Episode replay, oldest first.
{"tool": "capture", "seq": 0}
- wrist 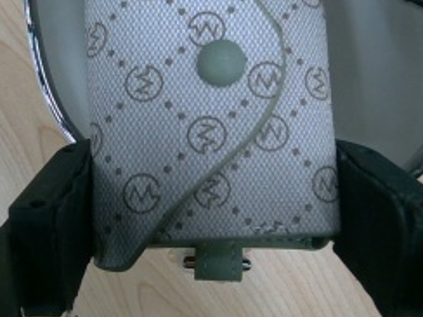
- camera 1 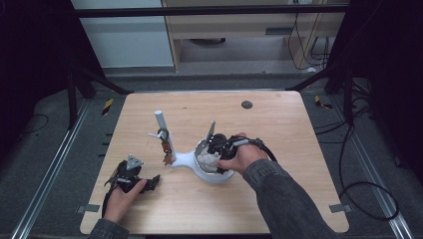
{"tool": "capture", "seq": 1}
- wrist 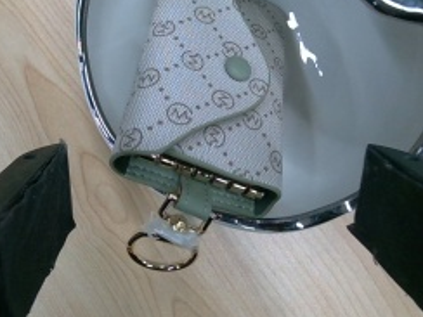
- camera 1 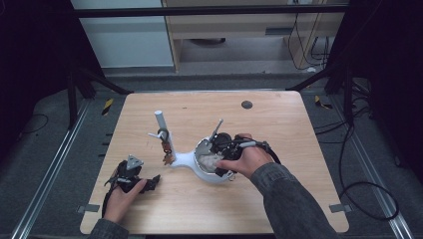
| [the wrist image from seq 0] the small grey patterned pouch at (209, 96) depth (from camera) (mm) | 80 |
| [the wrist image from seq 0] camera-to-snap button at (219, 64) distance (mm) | 80 |
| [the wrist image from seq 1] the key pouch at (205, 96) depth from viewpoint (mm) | 128 |
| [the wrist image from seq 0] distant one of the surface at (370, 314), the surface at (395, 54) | surface at (370, 314) |
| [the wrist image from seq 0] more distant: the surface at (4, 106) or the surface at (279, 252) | surface at (279, 252) |
